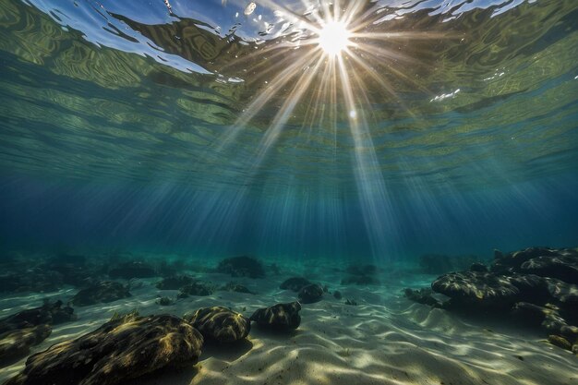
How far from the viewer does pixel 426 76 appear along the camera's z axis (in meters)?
11.1

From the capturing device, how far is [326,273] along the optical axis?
79.9ft

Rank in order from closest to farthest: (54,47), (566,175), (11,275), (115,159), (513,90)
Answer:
(54,47), (513,90), (11,275), (115,159), (566,175)

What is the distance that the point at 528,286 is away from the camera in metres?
8.59

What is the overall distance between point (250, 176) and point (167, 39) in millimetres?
23466

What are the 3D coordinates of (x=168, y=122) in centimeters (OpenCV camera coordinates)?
(-815, -474, 1684)

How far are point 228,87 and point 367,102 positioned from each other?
287 inches

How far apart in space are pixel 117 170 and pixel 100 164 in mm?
2884

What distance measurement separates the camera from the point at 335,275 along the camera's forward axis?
915 inches

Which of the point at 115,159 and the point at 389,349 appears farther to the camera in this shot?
the point at 115,159

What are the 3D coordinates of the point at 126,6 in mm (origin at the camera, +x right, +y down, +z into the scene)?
(-5201, -5957, 7996)

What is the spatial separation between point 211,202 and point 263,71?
6071cm

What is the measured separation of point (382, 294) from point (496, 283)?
644 centimetres

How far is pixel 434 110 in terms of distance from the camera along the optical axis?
1434 cm

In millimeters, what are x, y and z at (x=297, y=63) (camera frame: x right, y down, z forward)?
(364, -5363, 10336)

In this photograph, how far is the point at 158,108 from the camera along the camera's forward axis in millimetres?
14938

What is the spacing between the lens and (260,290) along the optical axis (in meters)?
14.6

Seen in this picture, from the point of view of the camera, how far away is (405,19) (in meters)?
8.09

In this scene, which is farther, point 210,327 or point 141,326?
point 210,327

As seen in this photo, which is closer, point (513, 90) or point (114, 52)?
point (114, 52)

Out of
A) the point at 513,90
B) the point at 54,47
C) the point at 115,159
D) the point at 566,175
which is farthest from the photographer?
the point at 566,175

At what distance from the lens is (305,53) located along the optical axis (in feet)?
32.0

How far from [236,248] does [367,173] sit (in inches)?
1680
